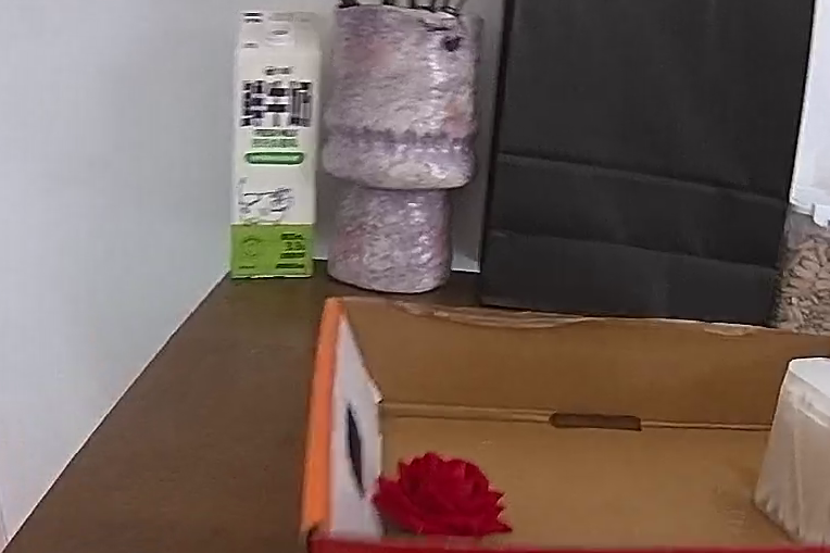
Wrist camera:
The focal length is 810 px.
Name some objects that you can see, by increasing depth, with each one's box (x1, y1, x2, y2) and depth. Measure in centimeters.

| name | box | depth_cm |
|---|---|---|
| red artificial flower | [374, 453, 511, 538] | 35.5 |
| white green carton | [230, 12, 320, 278] | 63.4 |

